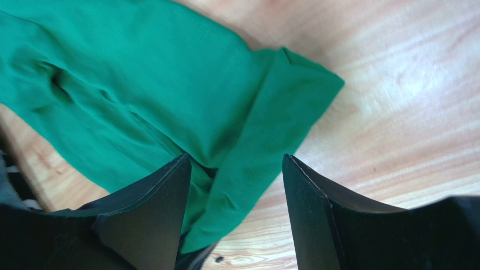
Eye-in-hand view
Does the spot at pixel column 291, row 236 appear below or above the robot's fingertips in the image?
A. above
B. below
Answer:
B.
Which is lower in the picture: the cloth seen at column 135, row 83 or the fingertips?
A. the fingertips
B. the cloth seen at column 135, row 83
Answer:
A.
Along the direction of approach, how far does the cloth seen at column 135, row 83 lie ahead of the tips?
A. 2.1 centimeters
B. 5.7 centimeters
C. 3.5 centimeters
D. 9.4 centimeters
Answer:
D.
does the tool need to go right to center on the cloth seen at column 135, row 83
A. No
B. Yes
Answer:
A.
